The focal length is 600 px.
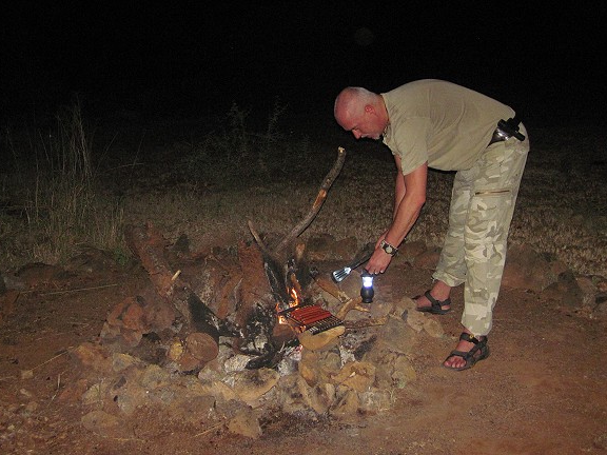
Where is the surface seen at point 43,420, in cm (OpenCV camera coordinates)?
(-138, 103, 318)

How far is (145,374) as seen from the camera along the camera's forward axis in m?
3.34

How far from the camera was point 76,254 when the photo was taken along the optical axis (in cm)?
524

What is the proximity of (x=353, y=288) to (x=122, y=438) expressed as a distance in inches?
71.0

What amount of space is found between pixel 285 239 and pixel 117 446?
5.19ft

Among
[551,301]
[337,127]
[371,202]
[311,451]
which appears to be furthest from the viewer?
[337,127]

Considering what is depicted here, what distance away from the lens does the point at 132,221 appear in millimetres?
6280

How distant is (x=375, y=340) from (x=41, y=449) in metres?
1.93

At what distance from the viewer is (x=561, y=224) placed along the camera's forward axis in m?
6.24

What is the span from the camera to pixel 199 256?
4.70 metres

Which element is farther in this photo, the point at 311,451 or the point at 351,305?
the point at 351,305

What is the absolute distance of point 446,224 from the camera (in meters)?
6.23

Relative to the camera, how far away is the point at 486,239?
11.9 ft

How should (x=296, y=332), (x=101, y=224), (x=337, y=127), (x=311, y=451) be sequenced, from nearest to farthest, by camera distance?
(x=311, y=451) < (x=296, y=332) < (x=101, y=224) < (x=337, y=127)

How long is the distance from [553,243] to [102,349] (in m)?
4.17

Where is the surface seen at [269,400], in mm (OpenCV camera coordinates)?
(-188, 949, 3307)

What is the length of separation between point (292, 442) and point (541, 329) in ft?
6.53

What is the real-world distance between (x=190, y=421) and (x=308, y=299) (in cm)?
114

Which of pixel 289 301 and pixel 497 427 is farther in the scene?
pixel 289 301

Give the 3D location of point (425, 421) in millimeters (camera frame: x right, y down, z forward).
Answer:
(636, 1017, 3181)

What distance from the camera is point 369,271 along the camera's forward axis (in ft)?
11.5

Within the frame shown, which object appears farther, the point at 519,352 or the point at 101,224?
the point at 101,224

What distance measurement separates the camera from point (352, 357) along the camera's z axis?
360 cm
